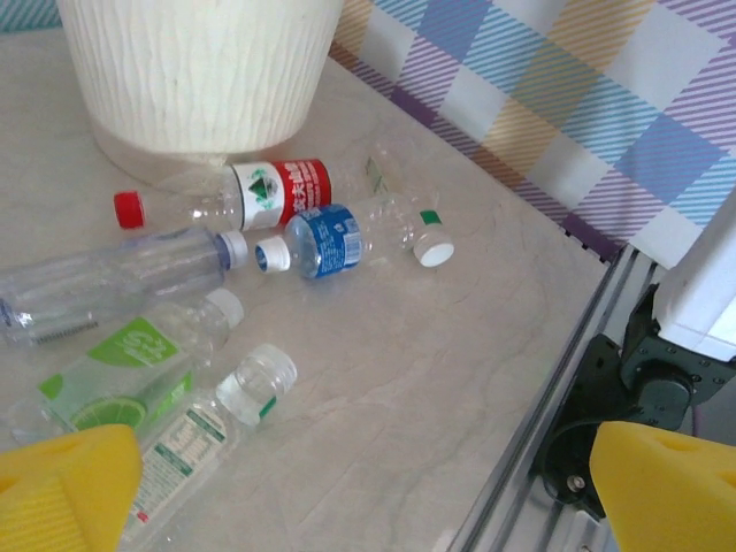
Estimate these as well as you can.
Q1. If someone named the wrong side of the green-labelled bottle at (115,381) for the red-labelled bottle at (276,190) from the camera's view, which side would the error say: right or left?
a: right
b: left
A1. b: left

Q2. Pulling the metal rail at (515,468) to centre it in the picture: is the leading edge its right or left side?
a: left
b: right
A2. a: left

Q3. In a re-render with exponential distance fog, which would show weaker contrast, the red-labelled bottle at (276,190) or the green-labelled bottle at (115,381)?
a: the green-labelled bottle
b: the red-labelled bottle
A3. b: the red-labelled bottle

Q4. Starting at the metal rail at (515,468) in the picture, which direction, right or left, leads horizontally to the green-labelled bottle at (115,381)?
a: right
b: left
A4. b: left

Q5. If the items were numbered upward starting from the bottom of the picture, which of the red-labelled bottle at (276,190) or the green-labelled bottle at (115,381) gets the smaller number?
a: the green-labelled bottle
b: the red-labelled bottle
A5. a: the green-labelled bottle

